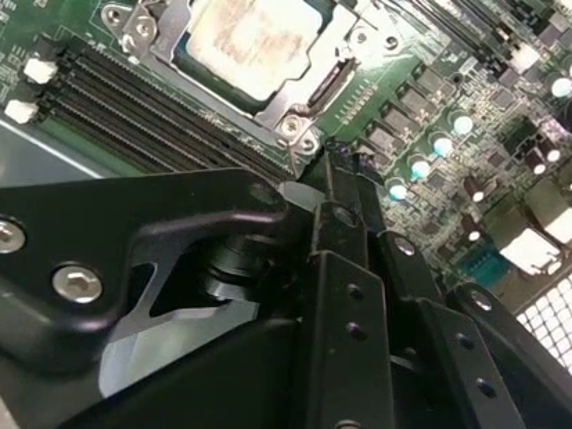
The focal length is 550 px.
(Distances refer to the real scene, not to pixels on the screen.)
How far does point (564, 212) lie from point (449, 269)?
0.223 ft

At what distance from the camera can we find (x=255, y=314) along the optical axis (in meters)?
0.113

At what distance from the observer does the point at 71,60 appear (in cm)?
21.2

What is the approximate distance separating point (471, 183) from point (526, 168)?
0.027 meters

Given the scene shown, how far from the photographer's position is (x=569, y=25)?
0.685ft

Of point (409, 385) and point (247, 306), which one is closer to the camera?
point (409, 385)

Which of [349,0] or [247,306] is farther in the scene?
[349,0]

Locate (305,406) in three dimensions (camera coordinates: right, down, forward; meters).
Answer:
(0.002, 0.023, 0.066)

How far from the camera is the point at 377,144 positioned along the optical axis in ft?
0.770

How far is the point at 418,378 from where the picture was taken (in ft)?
0.292

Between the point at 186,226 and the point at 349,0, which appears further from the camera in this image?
the point at 349,0

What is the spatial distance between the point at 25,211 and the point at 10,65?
17.7 centimetres

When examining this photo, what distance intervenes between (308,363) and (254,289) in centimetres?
3.8

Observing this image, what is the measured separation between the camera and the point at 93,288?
7.1cm

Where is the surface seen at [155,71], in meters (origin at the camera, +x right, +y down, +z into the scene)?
(-0.052, -0.058, 0.222)

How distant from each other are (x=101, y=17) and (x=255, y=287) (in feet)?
0.497

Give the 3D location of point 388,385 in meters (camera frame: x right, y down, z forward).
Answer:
(0.014, 0.023, 0.075)

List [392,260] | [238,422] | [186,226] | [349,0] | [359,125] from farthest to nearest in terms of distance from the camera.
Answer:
[359,125], [349,0], [392,260], [186,226], [238,422]

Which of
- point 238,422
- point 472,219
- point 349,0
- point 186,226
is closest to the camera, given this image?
point 238,422

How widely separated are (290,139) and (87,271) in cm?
17.0

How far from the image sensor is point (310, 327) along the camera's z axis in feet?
0.267

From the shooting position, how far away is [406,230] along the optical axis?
10.44 inches

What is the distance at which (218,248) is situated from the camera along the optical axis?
0.347 ft
